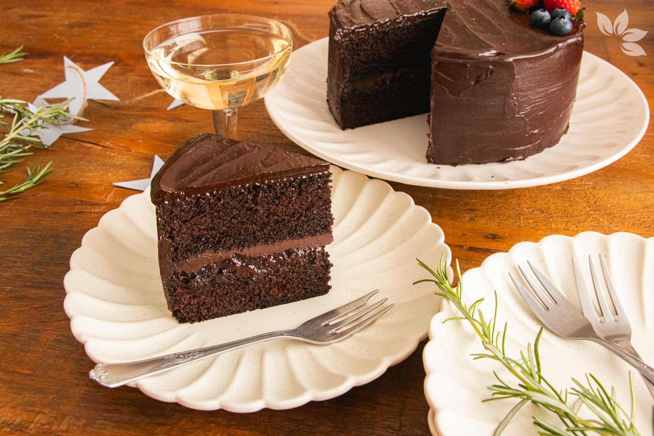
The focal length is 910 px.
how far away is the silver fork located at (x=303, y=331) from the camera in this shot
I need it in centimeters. 46.6 cm from the camera.
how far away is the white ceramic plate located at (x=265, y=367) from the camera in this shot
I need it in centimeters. 44.8 cm from the camera.
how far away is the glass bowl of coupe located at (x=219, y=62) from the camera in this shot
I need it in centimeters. 61.0 cm from the camera.
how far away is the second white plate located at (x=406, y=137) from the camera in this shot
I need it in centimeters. 65.4 cm from the camera.
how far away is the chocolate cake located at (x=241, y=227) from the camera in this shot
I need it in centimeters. 50.1 cm from the camera.
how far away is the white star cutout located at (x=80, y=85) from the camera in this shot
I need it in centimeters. 69.7 cm from the camera.
